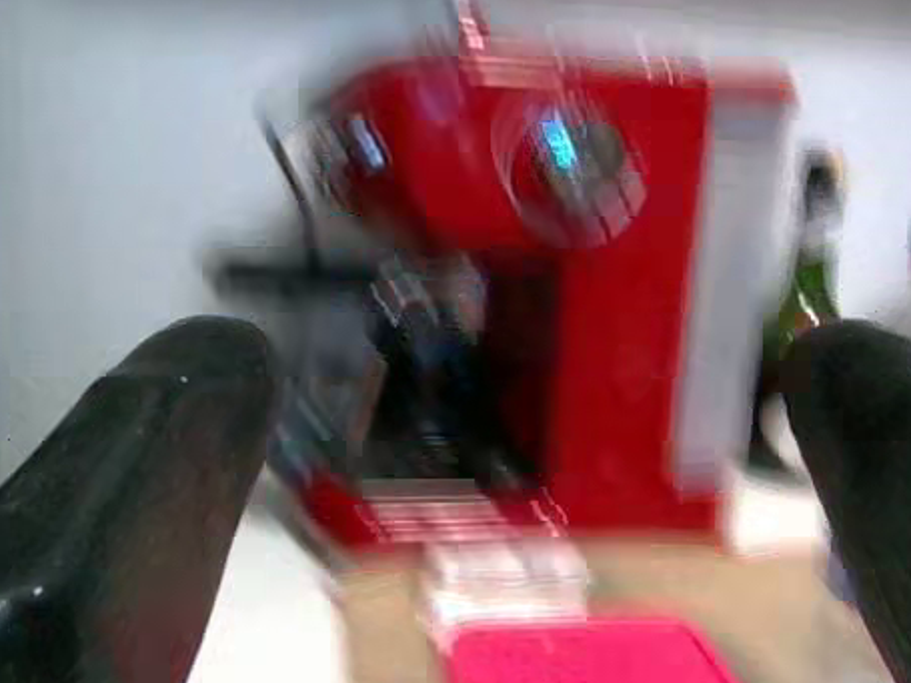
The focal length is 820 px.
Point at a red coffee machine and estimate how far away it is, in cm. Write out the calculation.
Position in the image: (603, 189)
Opposite edges: (497, 533), (563, 52)
Apparent span = √((563 − 497)² + (533 − 52)²) = 486 px
True span ≈ 26.0 cm
Depth = focal length × true span / apparent span = 820 × 26.0 / 486 = 43.9 cm
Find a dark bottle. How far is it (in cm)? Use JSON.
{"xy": [807, 305], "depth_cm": 59.4}
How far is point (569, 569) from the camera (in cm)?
43.8
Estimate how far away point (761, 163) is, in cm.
45.8
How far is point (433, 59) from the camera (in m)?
0.414
